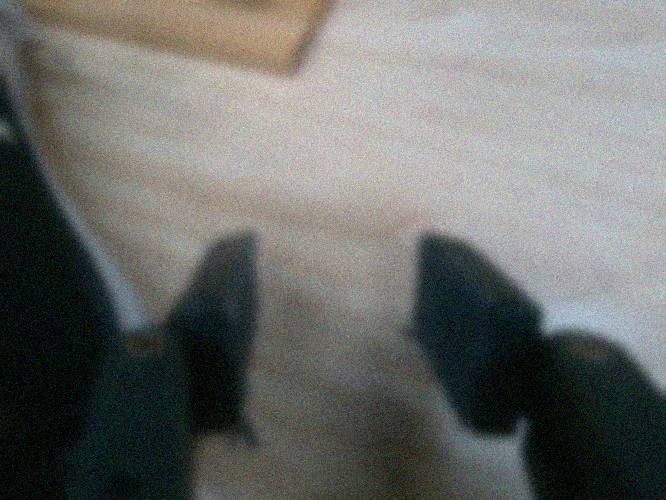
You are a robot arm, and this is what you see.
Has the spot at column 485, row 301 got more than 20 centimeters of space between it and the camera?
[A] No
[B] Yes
A
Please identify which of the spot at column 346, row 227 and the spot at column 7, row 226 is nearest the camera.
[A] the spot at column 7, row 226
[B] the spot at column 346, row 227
A
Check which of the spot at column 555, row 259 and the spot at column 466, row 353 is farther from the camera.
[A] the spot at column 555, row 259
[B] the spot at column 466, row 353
A
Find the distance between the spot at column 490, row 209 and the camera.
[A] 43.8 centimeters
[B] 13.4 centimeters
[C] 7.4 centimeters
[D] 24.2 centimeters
B
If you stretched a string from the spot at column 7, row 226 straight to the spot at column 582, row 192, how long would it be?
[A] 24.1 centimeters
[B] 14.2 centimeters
B
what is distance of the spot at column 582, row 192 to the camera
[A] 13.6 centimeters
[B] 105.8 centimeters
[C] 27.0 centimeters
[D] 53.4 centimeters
A
